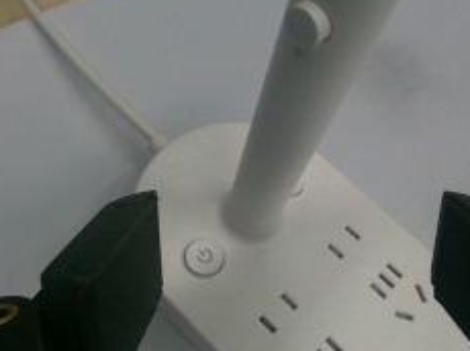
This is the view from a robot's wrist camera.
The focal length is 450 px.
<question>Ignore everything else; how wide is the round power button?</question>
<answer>1.5 cm</answer>
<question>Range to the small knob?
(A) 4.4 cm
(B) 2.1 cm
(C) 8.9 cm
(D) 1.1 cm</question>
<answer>(C)</answer>
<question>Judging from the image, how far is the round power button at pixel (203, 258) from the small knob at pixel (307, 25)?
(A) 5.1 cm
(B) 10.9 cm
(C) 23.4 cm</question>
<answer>(B)</answer>
